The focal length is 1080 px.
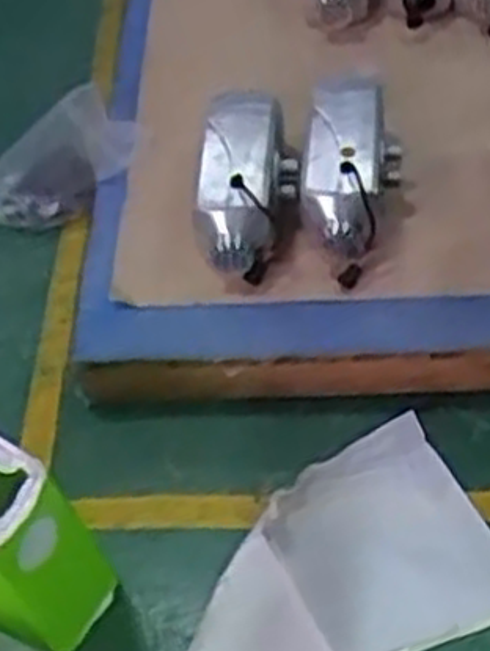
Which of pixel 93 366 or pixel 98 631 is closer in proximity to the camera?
pixel 98 631

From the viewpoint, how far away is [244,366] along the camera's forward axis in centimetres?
162.2

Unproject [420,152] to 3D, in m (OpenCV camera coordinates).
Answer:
(0.286, -0.279, 1.803)

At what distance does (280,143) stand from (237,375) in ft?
1.24

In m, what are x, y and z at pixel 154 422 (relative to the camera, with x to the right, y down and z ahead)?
(-0.136, 0.148, 1.659)

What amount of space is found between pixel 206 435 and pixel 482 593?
0.48 m

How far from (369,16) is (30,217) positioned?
2.341ft

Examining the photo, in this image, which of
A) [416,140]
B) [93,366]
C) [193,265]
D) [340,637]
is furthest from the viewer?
[193,265]

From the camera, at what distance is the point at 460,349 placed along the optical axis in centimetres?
159.6

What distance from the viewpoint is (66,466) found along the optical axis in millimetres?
1630

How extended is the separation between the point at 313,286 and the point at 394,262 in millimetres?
134

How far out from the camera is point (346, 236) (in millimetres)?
1658

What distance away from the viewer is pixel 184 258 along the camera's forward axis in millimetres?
1981

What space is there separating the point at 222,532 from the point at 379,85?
0.81 meters

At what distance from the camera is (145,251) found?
6.328 ft

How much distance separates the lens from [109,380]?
1644 millimetres

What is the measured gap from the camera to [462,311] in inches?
64.06

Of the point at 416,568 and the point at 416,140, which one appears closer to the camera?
the point at 416,568

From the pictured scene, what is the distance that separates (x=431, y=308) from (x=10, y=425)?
0.69 meters

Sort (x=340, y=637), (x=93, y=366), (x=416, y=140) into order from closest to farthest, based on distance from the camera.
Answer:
(x=340, y=637)
(x=93, y=366)
(x=416, y=140)

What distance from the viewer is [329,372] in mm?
1636

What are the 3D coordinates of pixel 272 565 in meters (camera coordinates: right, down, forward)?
(0.035, 0.323, 1.440)

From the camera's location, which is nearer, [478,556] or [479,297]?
[478,556]
